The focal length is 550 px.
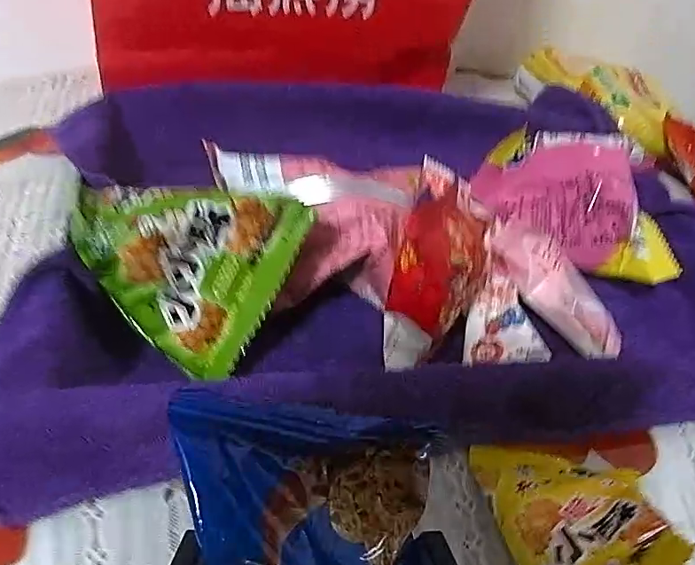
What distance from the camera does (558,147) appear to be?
266mm

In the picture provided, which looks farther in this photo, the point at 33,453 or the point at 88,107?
the point at 88,107

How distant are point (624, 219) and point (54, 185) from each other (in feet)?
0.956

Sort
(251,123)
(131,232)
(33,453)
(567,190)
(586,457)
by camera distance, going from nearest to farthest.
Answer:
1. (33,453)
2. (131,232)
3. (586,457)
4. (567,190)
5. (251,123)

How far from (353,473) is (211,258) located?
100mm

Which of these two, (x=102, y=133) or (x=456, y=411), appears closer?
(x=456, y=411)

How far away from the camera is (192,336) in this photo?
178 mm

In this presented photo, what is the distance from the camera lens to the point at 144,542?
0.143m

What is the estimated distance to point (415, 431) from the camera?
0.331 feet

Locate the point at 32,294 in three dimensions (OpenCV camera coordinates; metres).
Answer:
(-0.103, -0.001, 0.158)

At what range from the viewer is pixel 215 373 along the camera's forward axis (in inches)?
7.04

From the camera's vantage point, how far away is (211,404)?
0.304 ft

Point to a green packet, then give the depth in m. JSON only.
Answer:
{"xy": [190, 270], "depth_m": 0.173}

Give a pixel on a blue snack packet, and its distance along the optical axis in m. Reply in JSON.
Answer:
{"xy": [312, 553], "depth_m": 0.089}

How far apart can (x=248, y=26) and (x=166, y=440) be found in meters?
0.245

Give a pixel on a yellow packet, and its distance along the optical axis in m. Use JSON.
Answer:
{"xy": [578, 553], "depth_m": 0.125}

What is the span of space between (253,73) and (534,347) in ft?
0.757

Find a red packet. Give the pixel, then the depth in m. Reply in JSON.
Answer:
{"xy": [436, 260], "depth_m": 0.168}

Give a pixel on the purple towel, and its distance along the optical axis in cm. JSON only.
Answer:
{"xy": [100, 429], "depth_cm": 13.8}

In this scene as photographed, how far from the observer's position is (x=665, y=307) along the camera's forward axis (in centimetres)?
26.6

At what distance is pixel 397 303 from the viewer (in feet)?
0.592

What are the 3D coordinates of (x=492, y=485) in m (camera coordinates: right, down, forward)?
(0.048, 0.064, 0.164)
